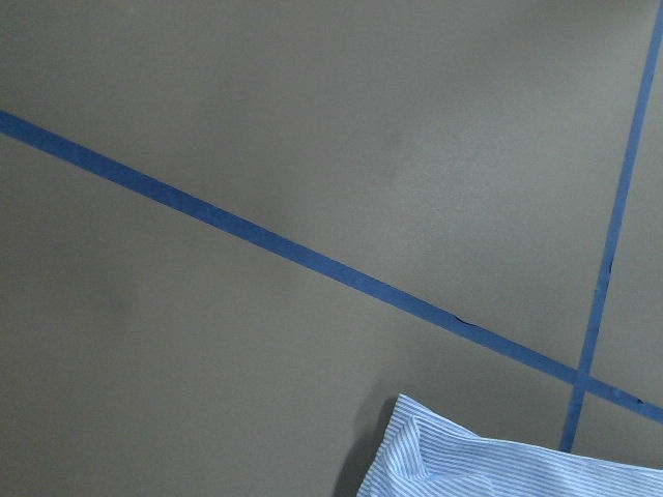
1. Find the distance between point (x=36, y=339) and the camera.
21.8 centimetres
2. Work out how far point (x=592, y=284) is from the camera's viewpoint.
32.2 centimetres
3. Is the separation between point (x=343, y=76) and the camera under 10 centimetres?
No
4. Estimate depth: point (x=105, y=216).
23.3 centimetres
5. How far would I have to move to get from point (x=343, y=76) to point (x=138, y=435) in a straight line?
22.0 centimetres
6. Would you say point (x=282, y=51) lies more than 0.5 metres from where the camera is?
No
